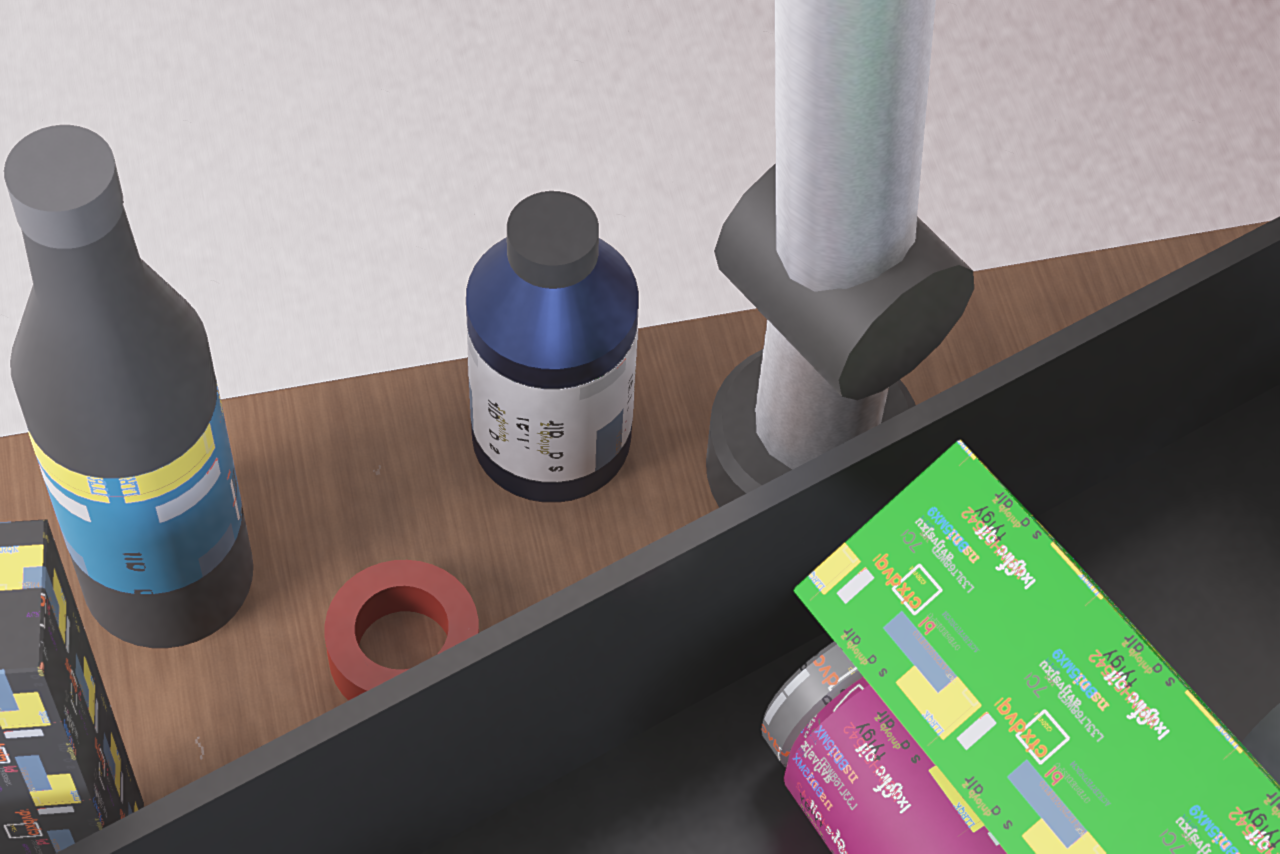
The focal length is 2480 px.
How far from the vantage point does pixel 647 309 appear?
185.5 cm

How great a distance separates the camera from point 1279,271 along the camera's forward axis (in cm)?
83.9

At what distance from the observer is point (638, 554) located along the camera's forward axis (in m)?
0.75

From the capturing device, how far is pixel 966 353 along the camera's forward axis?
93.5cm

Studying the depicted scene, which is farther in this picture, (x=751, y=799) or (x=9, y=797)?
(x=751, y=799)

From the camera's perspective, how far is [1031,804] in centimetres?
63.6

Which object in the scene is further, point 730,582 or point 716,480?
point 716,480

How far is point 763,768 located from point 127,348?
262 mm

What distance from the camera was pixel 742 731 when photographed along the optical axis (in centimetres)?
84.6

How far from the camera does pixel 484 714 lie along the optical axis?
75.9cm

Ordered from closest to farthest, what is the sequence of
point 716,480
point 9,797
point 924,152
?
point 9,797 < point 716,480 < point 924,152

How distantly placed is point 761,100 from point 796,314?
120.8 centimetres

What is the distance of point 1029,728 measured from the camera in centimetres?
64.3

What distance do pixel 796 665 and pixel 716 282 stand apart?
1029 millimetres

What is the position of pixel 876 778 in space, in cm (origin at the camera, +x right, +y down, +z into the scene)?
(7.3, 10.8, 76.6)

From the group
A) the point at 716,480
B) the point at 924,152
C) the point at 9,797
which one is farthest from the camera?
the point at 924,152

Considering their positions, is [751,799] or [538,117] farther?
[538,117]

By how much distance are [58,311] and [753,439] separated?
0.863 feet

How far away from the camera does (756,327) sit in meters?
0.94

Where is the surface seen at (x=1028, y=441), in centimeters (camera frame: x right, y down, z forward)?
(13.0, 0.5, 83.3)

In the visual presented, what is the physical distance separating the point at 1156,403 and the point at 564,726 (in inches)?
9.50

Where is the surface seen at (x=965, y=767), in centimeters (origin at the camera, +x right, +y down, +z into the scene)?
(8.5, 8.9, 64.7)

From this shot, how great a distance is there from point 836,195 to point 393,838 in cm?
25.2
